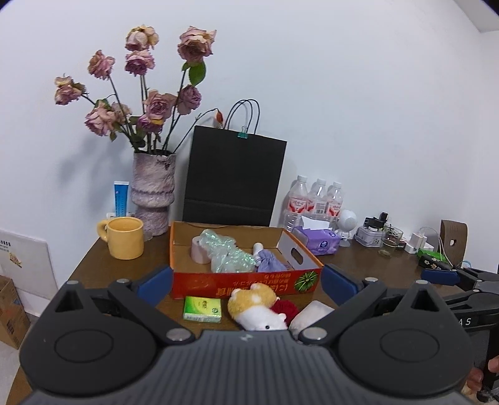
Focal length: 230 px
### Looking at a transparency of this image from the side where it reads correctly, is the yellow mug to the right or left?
left

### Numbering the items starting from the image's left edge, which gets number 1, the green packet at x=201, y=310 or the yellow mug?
the yellow mug

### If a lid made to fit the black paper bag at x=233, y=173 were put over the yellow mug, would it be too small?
no

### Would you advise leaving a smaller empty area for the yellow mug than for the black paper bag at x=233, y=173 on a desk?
yes

